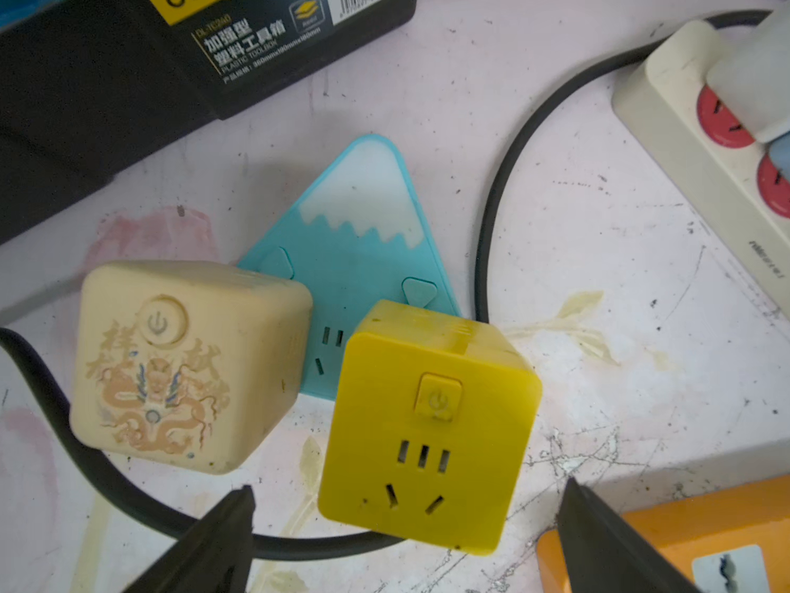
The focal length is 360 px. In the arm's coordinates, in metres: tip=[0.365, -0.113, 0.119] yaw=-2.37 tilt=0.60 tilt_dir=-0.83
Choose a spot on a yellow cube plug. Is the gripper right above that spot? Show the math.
Yellow cube plug: at (430, 428)
Where the gripper would land: (408, 490)
Gap right in the image: about 0.006 m
Gap up in the image: about 0.018 m
Image right, in the arm's axes = (cos(yaw), sin(yaw)) = (cos(-2.37), sin(-2.37)) = (-0.717, -0.697)
Image up, in the arm's axes = (-sin(yaw), cos(yaw)) = (0.697, -0.717)
Move = gap right * image right + gap up * image up = 0.006 * (-0.717, -0.697) + 0.018 * (0.697, -0.717) = (0.008, -0.017) m
Target = tip + move = (0.365, -0.113) + (0.008, -0.017) = (0.373, -0.130) m
Length of the move = sqrt(0.008^2 + (-0.017)^2) = 0.019 m
Lined up (within 0.02 m)? 0.019 < 0.02, so yes
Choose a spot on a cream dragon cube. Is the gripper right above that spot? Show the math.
Cream dragon cube: at (184, 367)
Where the gripper would land: (408, 490)
Gap right in the image: about -0.066 m
Gap up in the image: about 0.035 m
Image right, in the arm's axes = (cos(yaw), sin(yaw)) = (cos(-2.37), sin(-2.37)) = (-0.717, -0.697)
Image up, in the arm's axes = (-sin(yaw), cos(yaw)) = (0.697, -0.717)
Move = gap right * image right + gap up * image up = -0.066 * (-0.717, -0.697) + 0.035 * (0.697, -0.717) = (0.072, 0.021) m
Target = tip + move = (0.365, -0.113) + (0.072, 0.021) = (0.437, -0.092) m
Length of the move = sqrt(0.072^2 + 0.021^2) = 0.075 m
Lined up (within 0.02 m)? 0.075 >= 0.02, so no
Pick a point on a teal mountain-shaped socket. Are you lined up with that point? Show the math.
Teal mountain-shaped socket: at (364, 218)
Where the gripper would land: (408, 490)
Gap right in the image: about -0.019 m
Gap up in the image: about 0.095 m
Image right, in the arm's axes = (cos(yaw), sin(yaw)) = (cos(-2.37), sin(-2.37)) = (-0.717, -0.697)
Image up, in the arm's axes = (-sin(yaw), cos(yaw)) = (0.697, -0.717)
Move = gap right * image right + gap up * image up = -0.019 * (-0.717, -0.697) + 0.095 * (0.697, -0.717) = (0.080, -0.055) m
Target = tip + move = (0.365, -0.113) + (0.080, -0.055) = (0.445, -0.168) m
Length of the move = sqrt(0.080^2 + (-0.055)^2) = 0.097 m
Lined up (within 0.02 m)? 0.097 >= 0.02, so no
